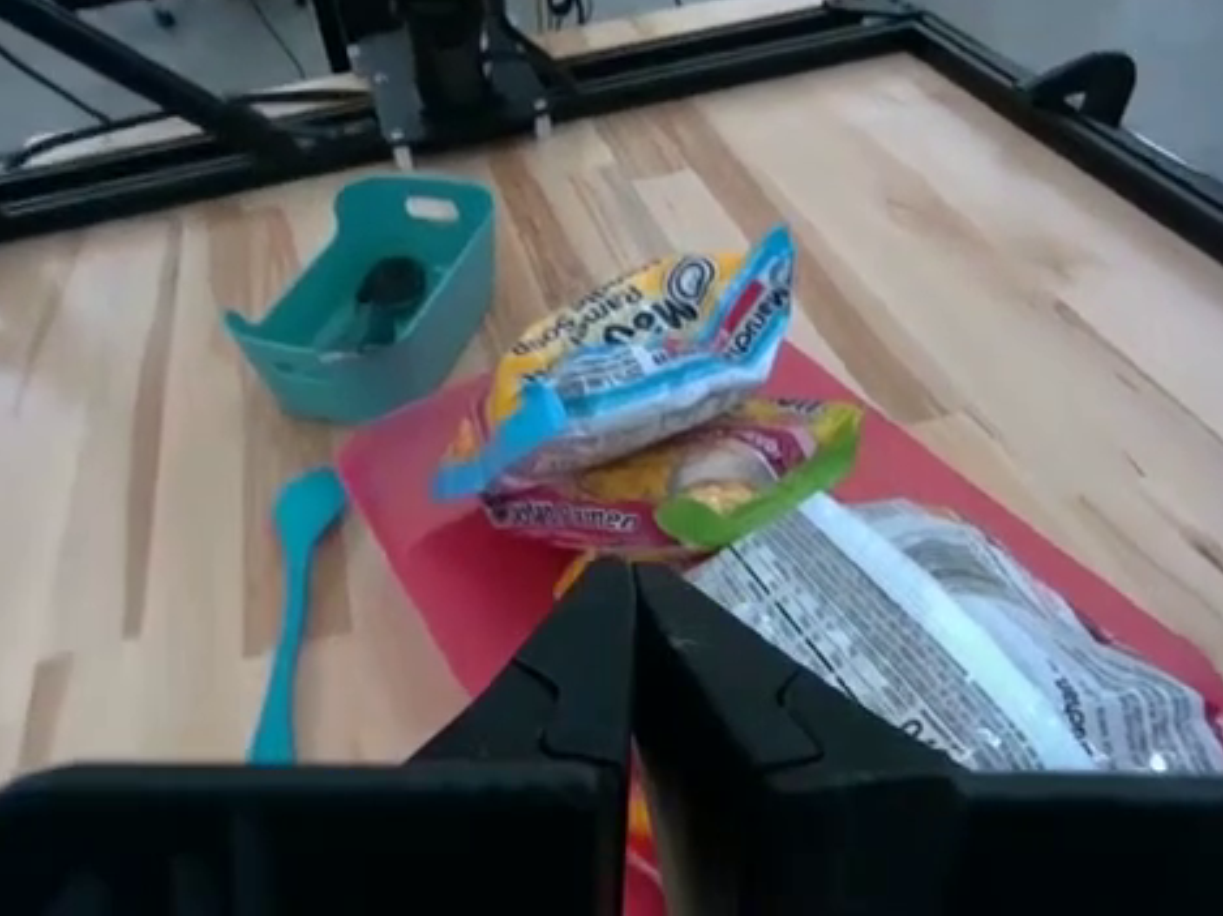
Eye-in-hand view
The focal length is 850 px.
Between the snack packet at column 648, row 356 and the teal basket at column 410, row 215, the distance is 27.5 cm.
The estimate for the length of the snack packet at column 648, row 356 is 13.8 cm.
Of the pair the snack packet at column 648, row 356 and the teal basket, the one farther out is the teal basket.
